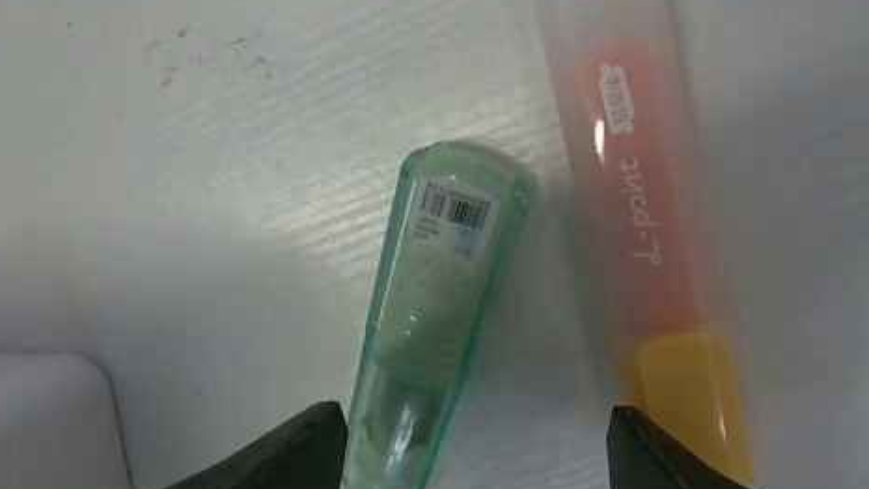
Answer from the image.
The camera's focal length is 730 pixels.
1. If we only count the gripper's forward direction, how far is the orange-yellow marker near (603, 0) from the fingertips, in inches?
2 inches
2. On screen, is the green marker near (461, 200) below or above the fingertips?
Above
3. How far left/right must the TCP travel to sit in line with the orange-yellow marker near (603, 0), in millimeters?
Right 25 millimeters
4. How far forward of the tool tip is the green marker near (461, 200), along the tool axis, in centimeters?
3 centimeters
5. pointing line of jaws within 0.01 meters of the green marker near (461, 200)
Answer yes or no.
No
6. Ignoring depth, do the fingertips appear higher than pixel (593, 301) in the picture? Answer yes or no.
No
